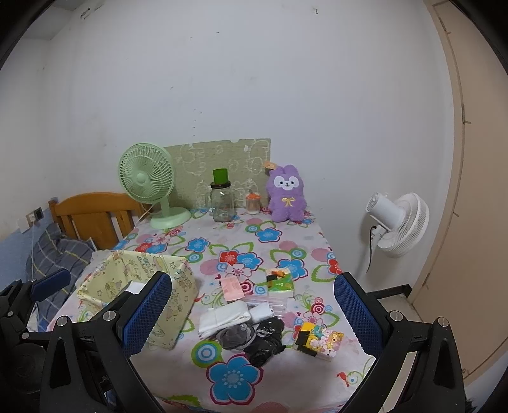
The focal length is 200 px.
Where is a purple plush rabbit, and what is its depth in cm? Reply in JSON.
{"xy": [284, 185], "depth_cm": 67.8}
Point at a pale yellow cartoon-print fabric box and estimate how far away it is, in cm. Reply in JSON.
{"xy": [124, 267], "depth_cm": 37.8}
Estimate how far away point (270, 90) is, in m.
0.63
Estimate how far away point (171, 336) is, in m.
0.26
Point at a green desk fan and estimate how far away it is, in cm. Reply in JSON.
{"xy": [145, 169], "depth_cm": 53.8}
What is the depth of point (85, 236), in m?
0.90
